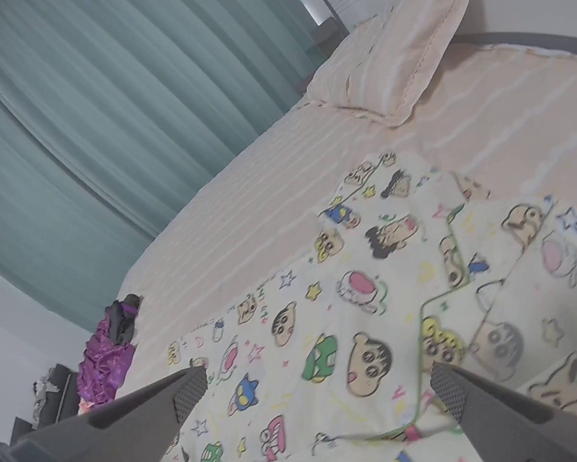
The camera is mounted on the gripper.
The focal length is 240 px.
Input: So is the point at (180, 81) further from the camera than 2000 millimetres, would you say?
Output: nope
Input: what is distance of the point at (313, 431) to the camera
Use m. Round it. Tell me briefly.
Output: The camera is separated from the point at (313, 431) by 0.16 metres.
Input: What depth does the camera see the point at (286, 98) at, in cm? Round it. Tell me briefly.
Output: Seen from the camera, the point at (286, 98) lies at a depth of 144 centimetres.
